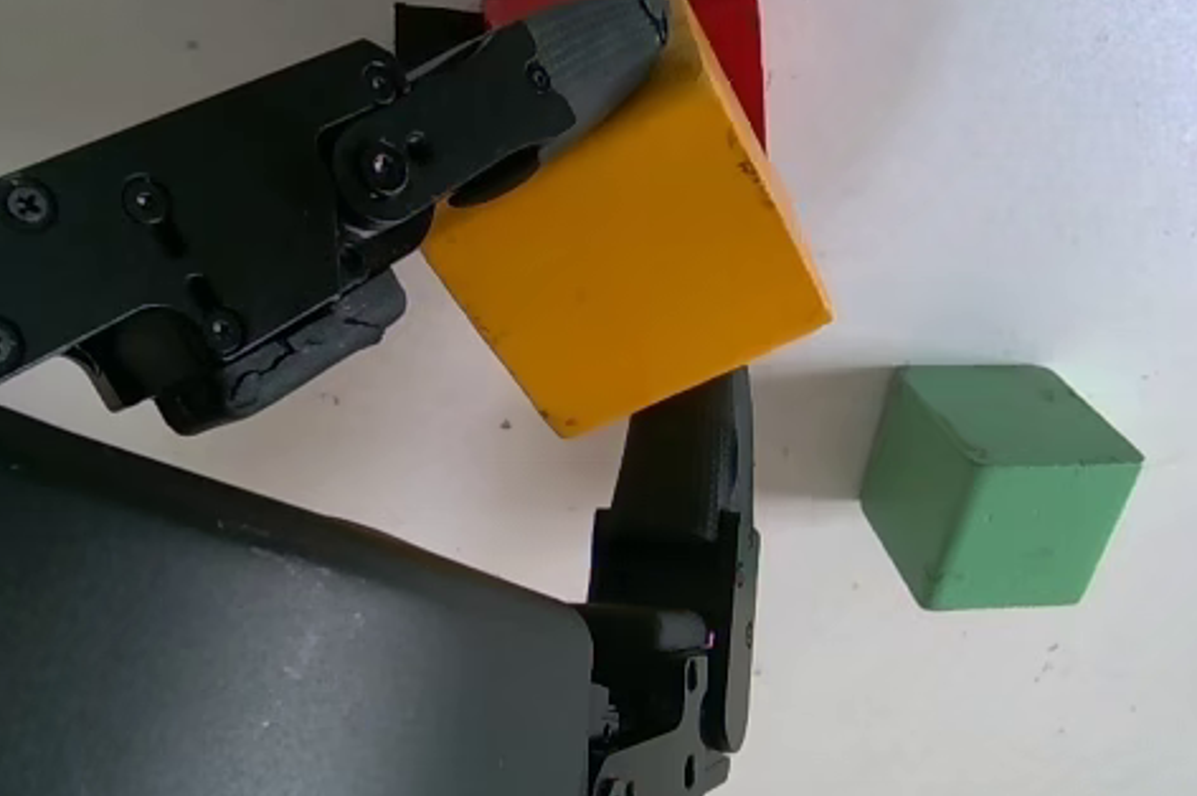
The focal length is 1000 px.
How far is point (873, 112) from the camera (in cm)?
23.1
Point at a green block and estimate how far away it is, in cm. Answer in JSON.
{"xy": [997, 485], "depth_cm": 22.8}
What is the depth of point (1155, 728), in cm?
32.5
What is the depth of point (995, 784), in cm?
33.0
